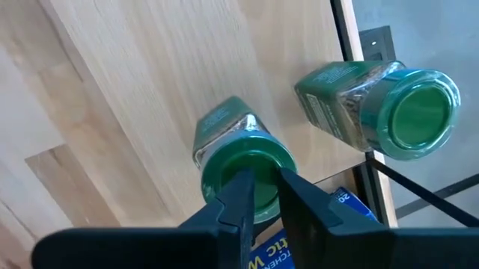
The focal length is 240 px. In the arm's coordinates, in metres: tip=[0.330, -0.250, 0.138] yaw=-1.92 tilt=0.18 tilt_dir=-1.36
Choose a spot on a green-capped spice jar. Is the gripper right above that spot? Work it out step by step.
Green-capped spice jar: at (236, 146)
Spot straight below the gripper: (267, 176)
Gap right in the image ≈ -0.014 m
Gap up in the image ≈ 0.015 m
Image right, in the arm's axes = (cos(yaw), sin(yaw)) = (cos(-1.92), sin(-1.92)) = (-0.342, -0.940)
Image up, in the arm's axes = (-sin(yaw), cos(yaw)) = (0.940, -0.342)
Move = gap right * image right + gap up * image up = -0.014 * (-0.342, -0.940) + 0.015 * (0.940, -0.342) = (0.019, 0.008) m
New position = tip + move = (0.330, -0.250) + (0.019, 0.008) = (0.349, -0.242) m
Length of the move = sqrt(0.019^2 + 0.008^2) = 0.021 m
Lined up (within 0.02 m)? 0.021 >= 0.02, so no
